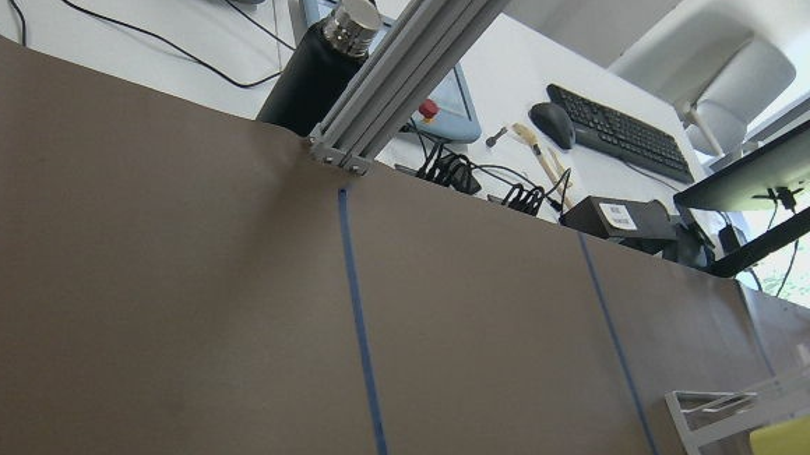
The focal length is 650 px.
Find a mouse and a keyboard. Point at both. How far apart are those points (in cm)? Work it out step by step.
Mouse: at (548, 116), depth: about 112.2 cm
Keyboard: at (606, 130), depth: about 122.5 cm
Offset across the image: about 14.0 cm
Depth offset = 122.5 - 112.2 = 10.3 cm
Total distance = sqrt(offset across the image^2 + depth offset^2) = sqrt(14.0^2 + 10.3^2) = 17.4 cm
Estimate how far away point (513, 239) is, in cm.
75.8
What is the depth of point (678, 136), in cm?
140.1
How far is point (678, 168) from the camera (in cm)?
129.7
